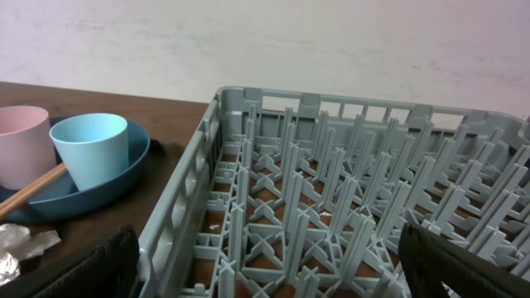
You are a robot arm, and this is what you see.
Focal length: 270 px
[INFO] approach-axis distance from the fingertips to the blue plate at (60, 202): 14.2 cm
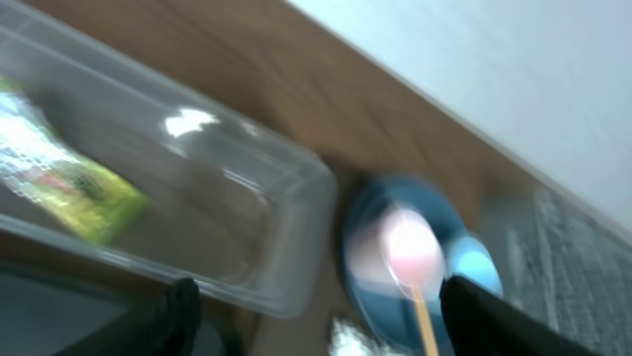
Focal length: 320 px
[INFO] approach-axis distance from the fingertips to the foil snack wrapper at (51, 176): 15.5 cm
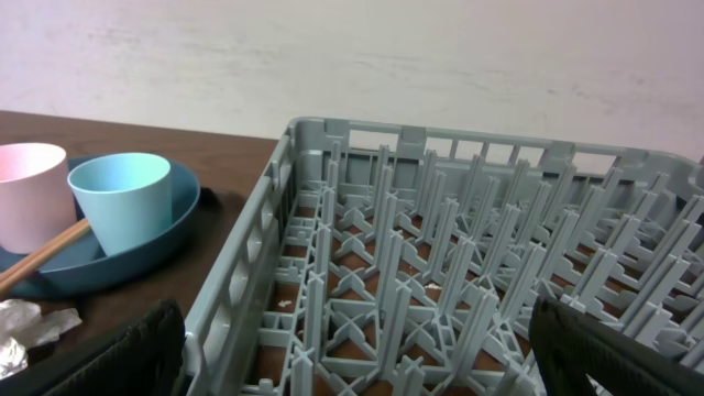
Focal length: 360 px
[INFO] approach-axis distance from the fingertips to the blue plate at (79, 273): 14.2 cm
